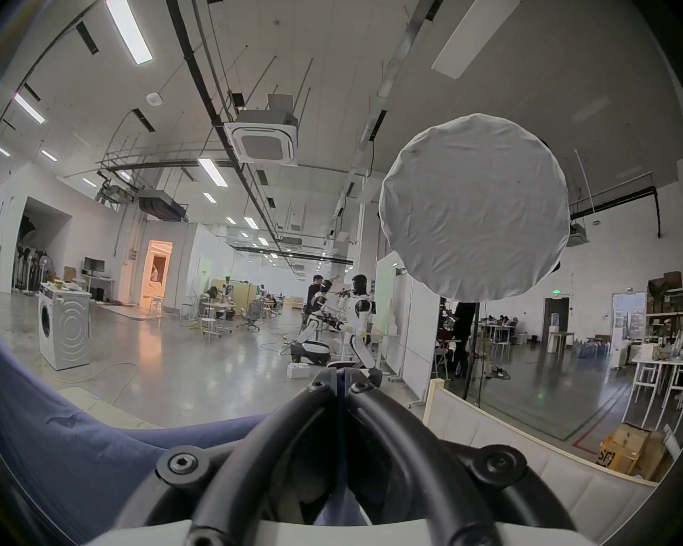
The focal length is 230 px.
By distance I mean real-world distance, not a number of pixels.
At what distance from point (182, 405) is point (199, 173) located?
24.059ft

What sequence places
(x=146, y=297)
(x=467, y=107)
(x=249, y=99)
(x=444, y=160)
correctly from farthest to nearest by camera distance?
1. (x=146, y=297)
2. (x=249, y=99)
3. (x=467, y=107)
4. (x=444, y=160)

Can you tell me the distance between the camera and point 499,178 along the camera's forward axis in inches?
25.54

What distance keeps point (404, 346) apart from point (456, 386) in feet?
3.602

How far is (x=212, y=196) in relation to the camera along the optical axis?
23.094 feet

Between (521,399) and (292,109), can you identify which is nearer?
(521,399)

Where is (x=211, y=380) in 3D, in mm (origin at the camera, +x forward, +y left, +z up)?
(2404, 1693, -1405)

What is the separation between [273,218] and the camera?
336.24 inches

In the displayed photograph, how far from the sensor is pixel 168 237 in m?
6.004

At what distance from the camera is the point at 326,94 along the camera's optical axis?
12.167 ft

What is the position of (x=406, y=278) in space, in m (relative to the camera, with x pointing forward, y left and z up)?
(3.744, -1.105, -0.097)

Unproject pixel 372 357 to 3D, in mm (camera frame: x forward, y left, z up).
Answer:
(2854, -419, -1131)

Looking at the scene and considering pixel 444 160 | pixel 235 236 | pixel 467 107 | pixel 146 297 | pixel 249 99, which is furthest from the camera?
pixel 235 236

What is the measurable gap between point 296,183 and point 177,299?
18.092 ft

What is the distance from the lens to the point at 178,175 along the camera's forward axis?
238.84 inches

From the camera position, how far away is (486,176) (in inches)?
26.55

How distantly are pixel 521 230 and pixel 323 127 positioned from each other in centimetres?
538.5

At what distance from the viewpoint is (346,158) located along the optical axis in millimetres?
5869

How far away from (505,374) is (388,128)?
5.861m

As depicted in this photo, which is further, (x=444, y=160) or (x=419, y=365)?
(x=419, y=365)

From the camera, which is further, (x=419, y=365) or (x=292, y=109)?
(x=292, y=109)

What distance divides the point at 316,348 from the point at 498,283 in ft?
11.212

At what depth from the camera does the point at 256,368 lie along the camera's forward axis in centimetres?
321.8
